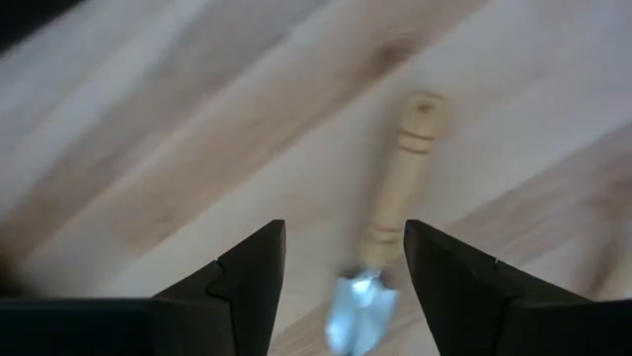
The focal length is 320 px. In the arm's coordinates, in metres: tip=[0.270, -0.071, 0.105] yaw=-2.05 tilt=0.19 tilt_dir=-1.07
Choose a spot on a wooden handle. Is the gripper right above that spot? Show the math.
Wooden handle: pixel (425, 110)
Where the gripper would land: (317, 181)
Error right in the picture ≈ 0.065 m
Error up in the picture ≈ 0.046 m
Picture right, in the arm's axes = (cos(yaw), sin(yaw)) = (cos(-2.05), sin(-2.05)) = (-0.461, -0.887)
Picture up, in the arm's axes = (-sin(yaw), cos(yaw)) = (0.887, -0.461)
Move = error right · picture right + error up · picture up = 0.065 · (-0.461, -0.887) + 0.046 · (0.887, -0.461) = (0.011, -0.079) m
New position = tip + move = (0.270, -0.071) + (0.011, -0.079) = (0.281, -0.150) m
Distance to move = √(0.011² + (-0.079)²) = 0.080 m
Lined up (within 0.02 m)? 0.080 ≥ 0.02, so no
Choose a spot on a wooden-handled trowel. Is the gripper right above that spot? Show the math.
Wooden-handled trowel: pixel (365, 301)
Where the gripper would land: (317, 181)
Error right in the picture ≈ 0.037 m
Error up in the picture ≈ -0.093 m
Picture right, in the arm's axes = (cos(yaw), sin(yaw)) = (cos(-2.05), sin(-2.05)) = (-0.461, -0.887)
Picture up, in the arm's axes = (-sin(yaw), cos(yaw)) = (0.887, -0.461)
Move = error right · picture right + error up · picture up = 0.037 · (-0.461, -0.887) + (-0.093) · (0.887, -0.461) = (-0.100, 0.010) m
New position = tip + move = (0.270, -0.071) + (-0.100, 0.010) = (0.170, -0.061) m
Distance to move = √((-0.100)² + 0.010²) = 0.100 m
Lined up (within 0.02 m)? 0.100 ≥ 0.02, so no
